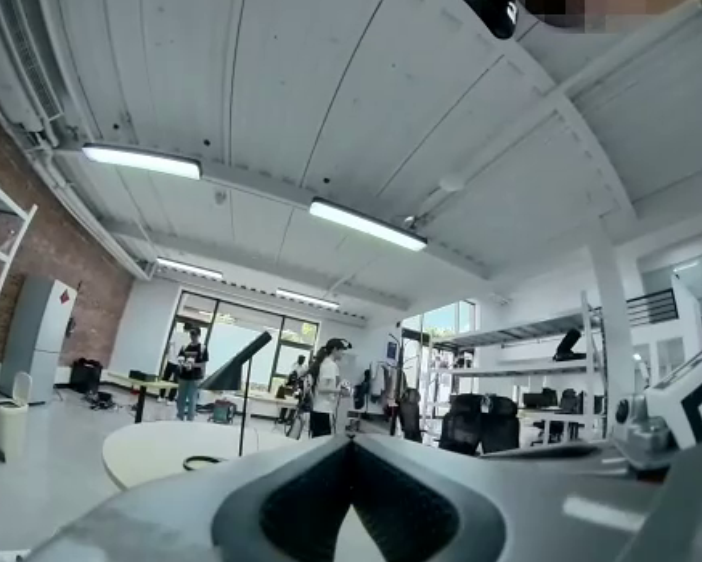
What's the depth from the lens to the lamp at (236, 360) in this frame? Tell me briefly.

Estimated at 0.71 m.

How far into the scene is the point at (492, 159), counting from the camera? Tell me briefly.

The camera is 1.61 m from the point at (492, 159).

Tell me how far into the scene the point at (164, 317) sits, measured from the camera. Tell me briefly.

About 4.00 m.

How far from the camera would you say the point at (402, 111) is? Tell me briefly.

The point at (402, 111) sits about 1.42 m away.

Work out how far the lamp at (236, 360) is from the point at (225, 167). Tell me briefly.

Around 1.90 m.

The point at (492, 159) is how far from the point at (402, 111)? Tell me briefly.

Just about 0.76 m.

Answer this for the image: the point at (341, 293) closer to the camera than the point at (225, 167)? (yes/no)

no

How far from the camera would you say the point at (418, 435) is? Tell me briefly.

It's roughly 1.96 m from the lens.

